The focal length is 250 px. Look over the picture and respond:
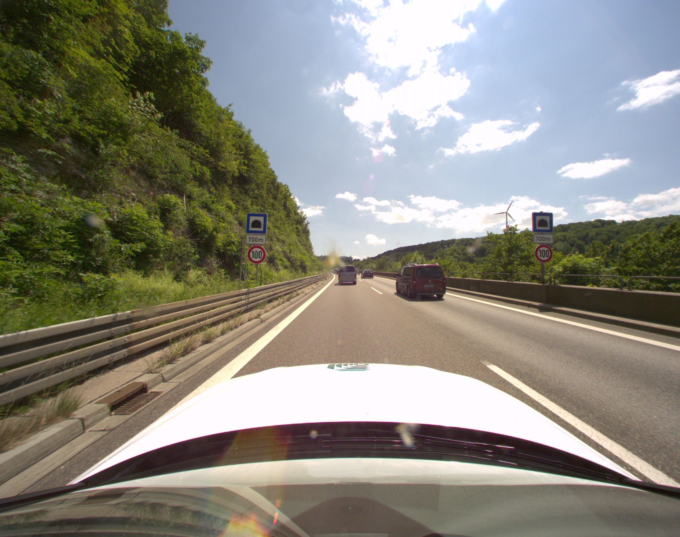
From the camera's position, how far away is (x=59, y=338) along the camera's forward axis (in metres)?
2.87

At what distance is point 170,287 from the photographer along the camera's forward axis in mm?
8370

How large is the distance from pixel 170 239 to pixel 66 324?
6.97 meters

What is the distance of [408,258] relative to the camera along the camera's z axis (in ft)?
182

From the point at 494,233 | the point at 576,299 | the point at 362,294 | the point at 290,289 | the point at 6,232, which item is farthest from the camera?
the point at 494,233

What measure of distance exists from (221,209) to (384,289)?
12883 mm

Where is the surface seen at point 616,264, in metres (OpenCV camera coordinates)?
(13.56, -0.11, 12.71)

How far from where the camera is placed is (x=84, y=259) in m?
6.39

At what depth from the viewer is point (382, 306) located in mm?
10374

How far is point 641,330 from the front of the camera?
19.5 ft

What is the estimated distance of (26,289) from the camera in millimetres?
4684

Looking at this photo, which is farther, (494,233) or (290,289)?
(494,233)

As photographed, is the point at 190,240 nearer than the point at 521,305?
No

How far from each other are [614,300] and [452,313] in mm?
4327

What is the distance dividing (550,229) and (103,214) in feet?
50.4

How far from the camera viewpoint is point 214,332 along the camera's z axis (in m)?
5.07

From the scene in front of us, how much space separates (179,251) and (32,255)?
4.87 meters

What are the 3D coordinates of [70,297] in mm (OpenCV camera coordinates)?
(-5782, 632, 5367)

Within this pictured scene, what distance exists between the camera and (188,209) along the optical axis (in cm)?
1287

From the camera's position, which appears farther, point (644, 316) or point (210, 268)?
point (210, 268)

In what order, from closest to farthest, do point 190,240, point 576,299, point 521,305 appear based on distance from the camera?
point 576,299 → point 521,305 → point 190,240

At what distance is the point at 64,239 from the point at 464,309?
1192cm

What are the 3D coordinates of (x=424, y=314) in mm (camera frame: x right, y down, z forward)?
(2678, 1563, 8510)
